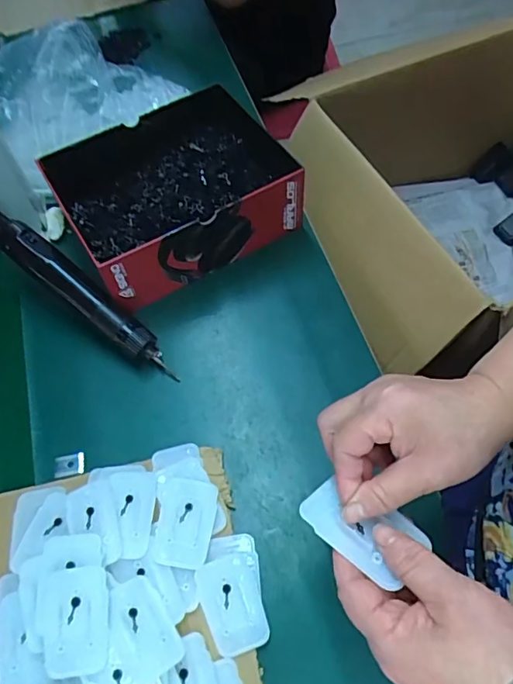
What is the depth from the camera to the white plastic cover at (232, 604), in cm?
41.0
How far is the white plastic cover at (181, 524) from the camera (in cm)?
43.1
